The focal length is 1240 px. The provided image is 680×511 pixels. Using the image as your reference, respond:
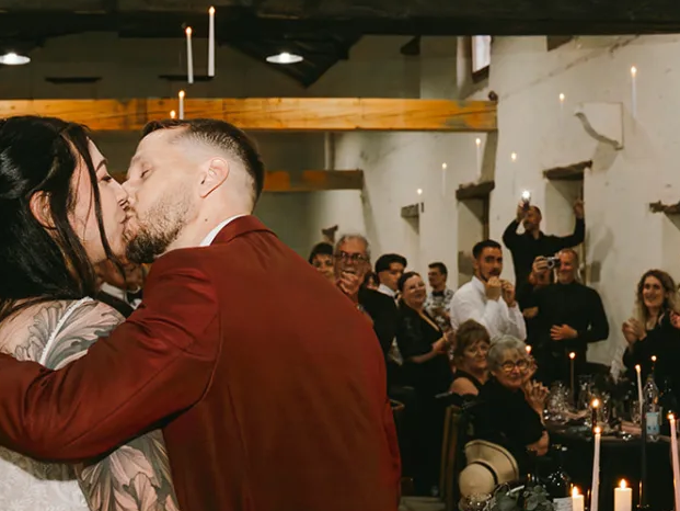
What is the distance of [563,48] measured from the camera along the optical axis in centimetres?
1098

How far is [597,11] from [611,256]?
3.69 m

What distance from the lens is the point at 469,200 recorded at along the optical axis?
13847 mm

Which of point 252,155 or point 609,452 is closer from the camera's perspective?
point 252,155

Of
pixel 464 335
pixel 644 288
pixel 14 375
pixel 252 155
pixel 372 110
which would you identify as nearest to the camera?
pixel 14 375

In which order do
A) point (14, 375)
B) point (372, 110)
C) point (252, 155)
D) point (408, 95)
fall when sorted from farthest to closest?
1. point (408, 95)
2. point (372, 110)
3. point (252, 155)
4. point (14, 375)

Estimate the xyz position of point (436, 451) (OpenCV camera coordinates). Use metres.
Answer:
(0.57, 1.16, 7.29)

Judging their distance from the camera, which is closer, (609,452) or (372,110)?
(609,452)

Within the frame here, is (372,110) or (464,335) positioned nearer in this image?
(464,335)

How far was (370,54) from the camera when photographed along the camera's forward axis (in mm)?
16324

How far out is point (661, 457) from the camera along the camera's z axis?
5.79 m

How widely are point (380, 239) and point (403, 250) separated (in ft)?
3.75

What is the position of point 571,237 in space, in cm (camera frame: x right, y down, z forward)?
(190, -14, 1029)

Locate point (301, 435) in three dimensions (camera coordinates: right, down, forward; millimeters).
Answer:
(-49, 230, 1565)

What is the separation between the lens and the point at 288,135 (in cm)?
2042

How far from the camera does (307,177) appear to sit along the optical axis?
17875mm

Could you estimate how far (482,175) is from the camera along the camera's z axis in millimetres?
13161

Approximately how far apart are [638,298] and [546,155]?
11.9 ft

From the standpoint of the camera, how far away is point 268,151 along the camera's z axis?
2015 centimetres

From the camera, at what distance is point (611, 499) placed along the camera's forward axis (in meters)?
5.54

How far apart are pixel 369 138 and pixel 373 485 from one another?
16565 mm

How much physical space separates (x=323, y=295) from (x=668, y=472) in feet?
15.1

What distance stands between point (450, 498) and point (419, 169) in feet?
33.0
